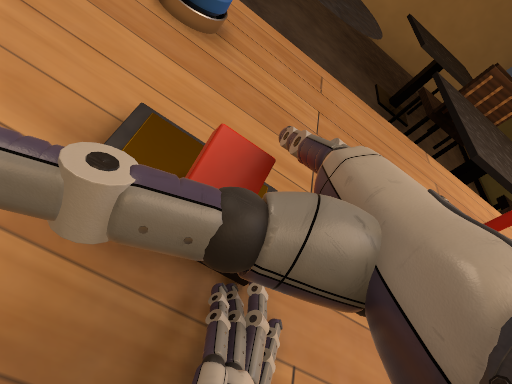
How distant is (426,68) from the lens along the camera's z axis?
340.9 centimetres

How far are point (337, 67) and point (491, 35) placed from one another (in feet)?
9.88

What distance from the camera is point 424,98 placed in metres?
2.83

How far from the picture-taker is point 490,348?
0.06 metres

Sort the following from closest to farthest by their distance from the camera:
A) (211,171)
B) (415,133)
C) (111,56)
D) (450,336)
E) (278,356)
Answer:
1. (450,336)
2. (211,171)
3. (278,356)
4. (111,56)
5. (415,133)

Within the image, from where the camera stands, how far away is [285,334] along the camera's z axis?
0.33 m

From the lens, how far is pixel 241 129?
0.47 m

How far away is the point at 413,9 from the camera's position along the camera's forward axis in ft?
15.48

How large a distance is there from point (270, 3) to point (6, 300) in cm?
367.7

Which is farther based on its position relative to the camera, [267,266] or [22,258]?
[22,258]

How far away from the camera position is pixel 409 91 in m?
3.54

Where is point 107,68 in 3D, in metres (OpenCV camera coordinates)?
(-0.173, -0.144, 0.388)

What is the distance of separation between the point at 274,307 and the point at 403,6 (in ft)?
18.26

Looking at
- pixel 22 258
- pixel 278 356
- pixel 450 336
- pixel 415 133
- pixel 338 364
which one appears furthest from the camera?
pixel 415 133

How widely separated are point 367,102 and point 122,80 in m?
3.32

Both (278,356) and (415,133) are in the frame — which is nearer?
(278,356)

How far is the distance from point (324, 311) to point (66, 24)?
0.45 metres

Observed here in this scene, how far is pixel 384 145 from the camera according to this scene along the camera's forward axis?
76.0 cm

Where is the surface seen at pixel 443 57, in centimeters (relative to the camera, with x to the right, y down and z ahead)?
(171.6, -123.1, 304.9)

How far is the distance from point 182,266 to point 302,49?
3.19 metres

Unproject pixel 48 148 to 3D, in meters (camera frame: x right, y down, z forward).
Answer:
(-0.043, -0.009, 0.070)

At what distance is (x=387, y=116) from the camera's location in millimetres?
3477

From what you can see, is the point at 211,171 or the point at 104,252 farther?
the point at 104,252
